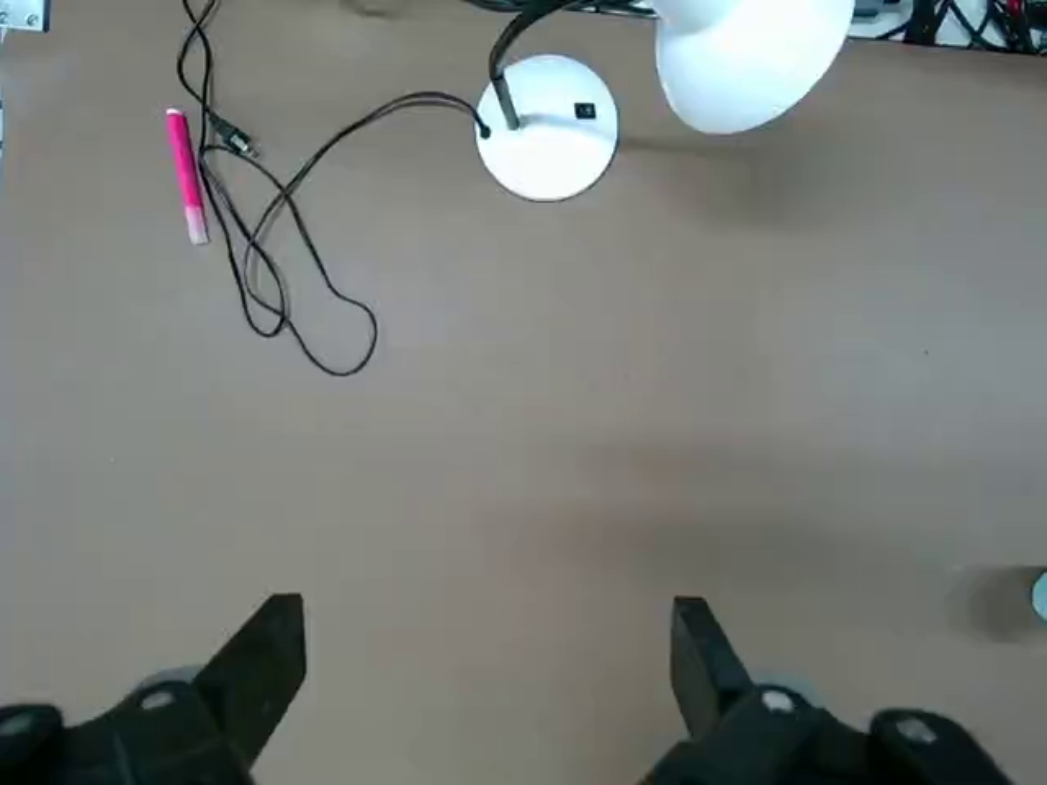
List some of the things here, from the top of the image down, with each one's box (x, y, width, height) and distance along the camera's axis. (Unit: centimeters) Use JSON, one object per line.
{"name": "white desk lamp", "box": [476, 0, 378, 201], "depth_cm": 34.8}
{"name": "black power cable", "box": [177, 0, 314, 376], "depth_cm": 64.5}
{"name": "black power cable", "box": [949, 0, 62, 52], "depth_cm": 61.9}
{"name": "pink marker", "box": [167, 108, 42, 137], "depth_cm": 62.8}

